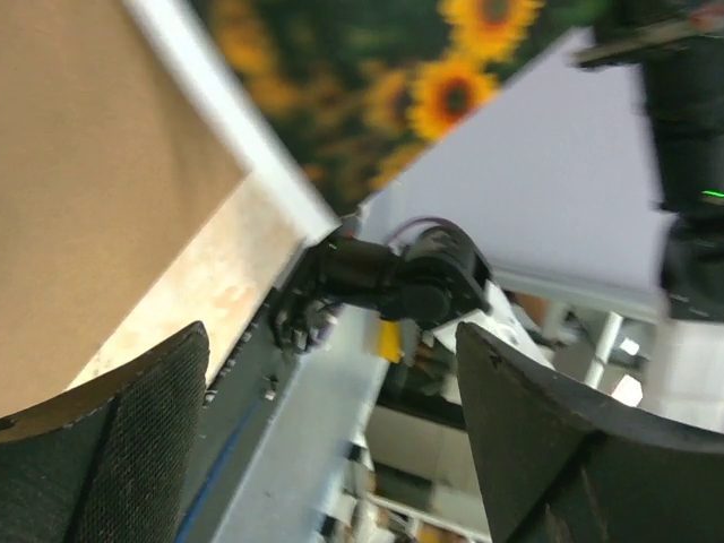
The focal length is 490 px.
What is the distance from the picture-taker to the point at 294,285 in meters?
0.39

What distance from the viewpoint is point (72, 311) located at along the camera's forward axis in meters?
0.19

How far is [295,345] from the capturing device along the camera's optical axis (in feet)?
1.34

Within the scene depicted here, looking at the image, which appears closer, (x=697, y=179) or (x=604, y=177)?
(x=697, y=179)

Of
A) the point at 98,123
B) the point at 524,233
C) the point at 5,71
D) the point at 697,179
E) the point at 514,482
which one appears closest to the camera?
the point at 514,482

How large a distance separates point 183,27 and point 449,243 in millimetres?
269

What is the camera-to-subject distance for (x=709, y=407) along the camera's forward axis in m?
0.38

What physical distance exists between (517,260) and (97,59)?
720mm

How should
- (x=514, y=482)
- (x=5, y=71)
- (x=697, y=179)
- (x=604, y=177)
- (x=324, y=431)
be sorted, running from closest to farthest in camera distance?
(x=514, y=482)
(x=5, y=71)
(x=697, y=179)
(x=324, y=431)
(x=604, y=177)

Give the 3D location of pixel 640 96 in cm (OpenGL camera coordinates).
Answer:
(16.9, 10.6, -30.6)

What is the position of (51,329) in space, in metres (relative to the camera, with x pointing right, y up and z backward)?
(-0.119, -0.022, -0.179)

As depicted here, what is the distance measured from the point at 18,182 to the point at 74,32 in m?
0.06

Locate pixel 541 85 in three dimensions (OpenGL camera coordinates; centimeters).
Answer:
(21.7, 22.6, -60.4)

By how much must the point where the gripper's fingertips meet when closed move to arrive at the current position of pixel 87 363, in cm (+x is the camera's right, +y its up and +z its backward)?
(-10.8, -2.0, -5.1)

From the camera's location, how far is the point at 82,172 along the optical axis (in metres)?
0.18

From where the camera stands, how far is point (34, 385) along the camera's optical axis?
0.18 m

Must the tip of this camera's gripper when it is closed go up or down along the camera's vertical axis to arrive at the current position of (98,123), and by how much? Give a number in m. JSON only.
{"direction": "up", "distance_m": 0.076}

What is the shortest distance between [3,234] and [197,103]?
0.11 m

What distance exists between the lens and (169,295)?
0.24 meters

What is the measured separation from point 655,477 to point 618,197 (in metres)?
0.70

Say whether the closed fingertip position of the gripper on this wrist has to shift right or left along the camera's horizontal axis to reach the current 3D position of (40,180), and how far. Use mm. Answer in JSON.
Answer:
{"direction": "left", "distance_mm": 102}

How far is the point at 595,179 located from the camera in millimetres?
667

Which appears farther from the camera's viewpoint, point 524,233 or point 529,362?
point 524,233

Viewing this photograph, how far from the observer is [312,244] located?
0.42 meters

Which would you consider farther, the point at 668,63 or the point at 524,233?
the point at 524,233

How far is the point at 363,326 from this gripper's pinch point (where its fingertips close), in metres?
0.51

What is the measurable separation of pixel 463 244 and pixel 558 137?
12.51 inches
